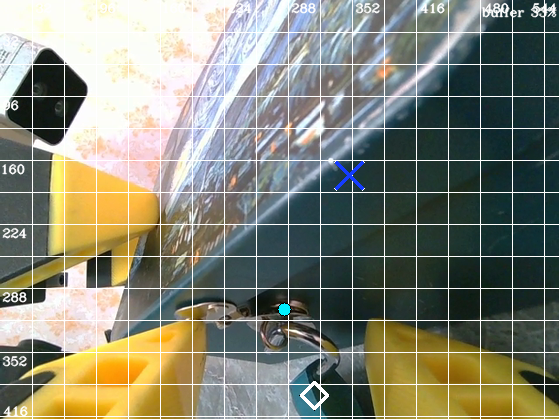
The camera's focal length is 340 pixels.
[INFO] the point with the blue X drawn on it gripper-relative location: Right 0.8 centimetres / up 5.7 centimetres / back 2.9 centimetres.
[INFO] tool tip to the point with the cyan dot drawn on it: 1.1 centimetres.
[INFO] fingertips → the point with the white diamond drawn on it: 2.6 centimetres.
